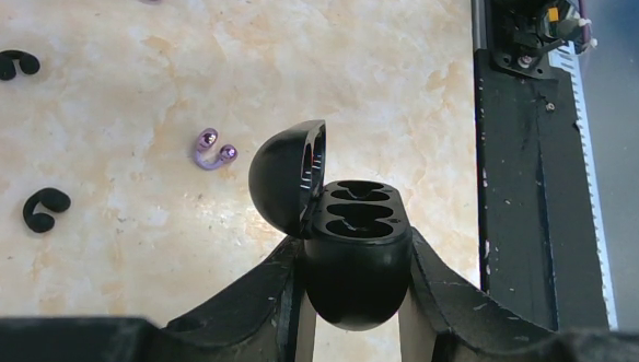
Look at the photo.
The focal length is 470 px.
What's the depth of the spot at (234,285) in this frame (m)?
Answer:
0.099
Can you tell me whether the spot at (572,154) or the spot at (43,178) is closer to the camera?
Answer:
spot at (43,178)
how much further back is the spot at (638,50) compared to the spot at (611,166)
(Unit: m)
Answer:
0.088
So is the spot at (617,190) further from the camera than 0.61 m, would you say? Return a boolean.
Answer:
False
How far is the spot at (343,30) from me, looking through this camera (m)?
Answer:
0.424
